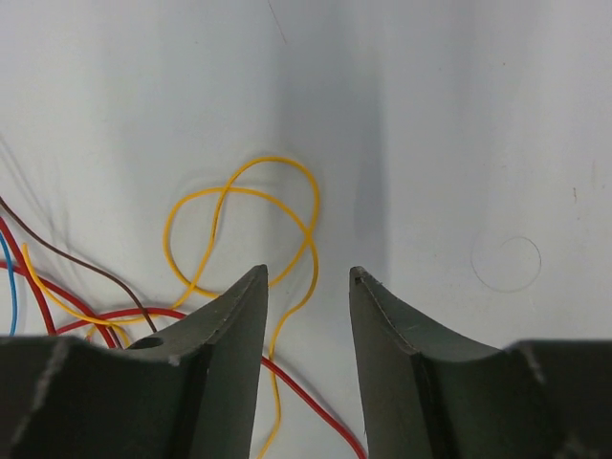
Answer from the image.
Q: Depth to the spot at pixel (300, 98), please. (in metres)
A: about 0.154 metres
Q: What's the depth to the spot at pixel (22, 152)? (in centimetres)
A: about 18.2 centimetres
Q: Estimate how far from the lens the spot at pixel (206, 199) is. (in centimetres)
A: about 17.1 centimetres
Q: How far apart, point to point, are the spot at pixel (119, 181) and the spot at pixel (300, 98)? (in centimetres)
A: about 9.5 centimetres
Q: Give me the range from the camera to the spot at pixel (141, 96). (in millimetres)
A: about 165 millimetres
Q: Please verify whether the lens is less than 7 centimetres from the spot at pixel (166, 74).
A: no
